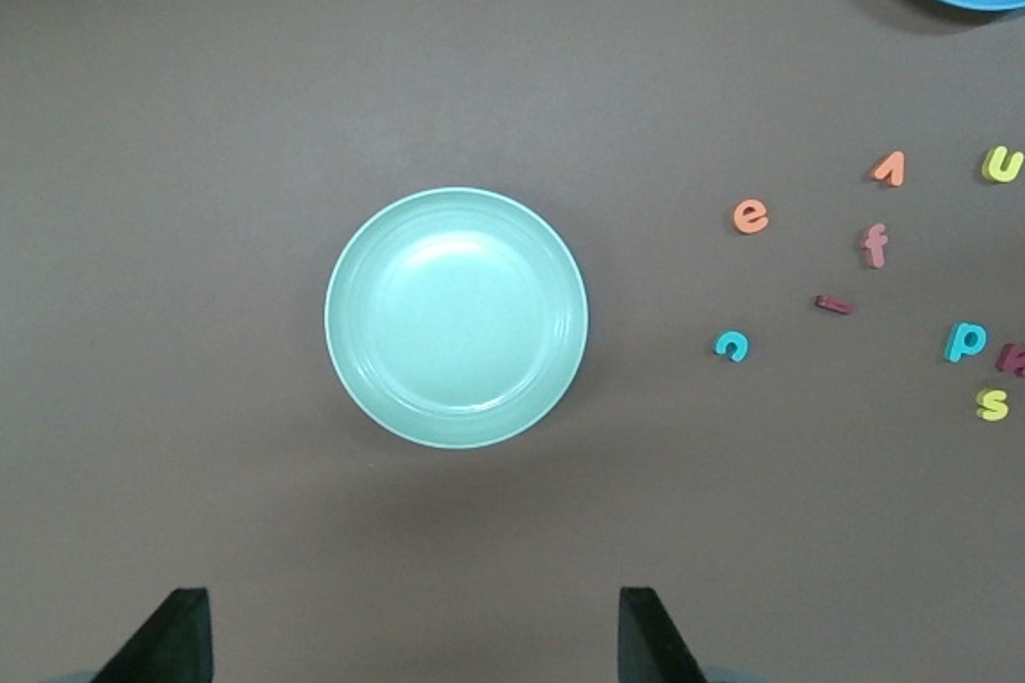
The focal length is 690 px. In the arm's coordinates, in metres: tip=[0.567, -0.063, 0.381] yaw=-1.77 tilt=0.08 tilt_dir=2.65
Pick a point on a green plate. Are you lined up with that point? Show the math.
Green plate: pixel (457, 316)
Going straight down, the gripper lands at: (457, 343)
Error right in the picture: about 0.000 m
Error up in the picture: about 0.021 m
Picture right, in the arm's axes = (cos(yaw), sin(yaw)) = (cos(-1.77), sin(-1.77)) = (-0.198, -0.980)
Picture up, in the arm's axes = (-sin(yaw), cos(yaw)) = (0.980, -0.198)
Move = error right * picture right + error up * picture up = 0.000 * (-0.198, -0.980) + 0.021 * (0.980, -0.198) = (0.021, -0.004) m
Goal = tip + move = (0.567, -0.063) + (0.021, -0.004) = (0.588, -0.067) m
Length of the move = sqrt(0.021^2 + (-0.004)^2) = 0.021 m
Lined up (within 0.02 m)? 0.021 >= 0.02, so no
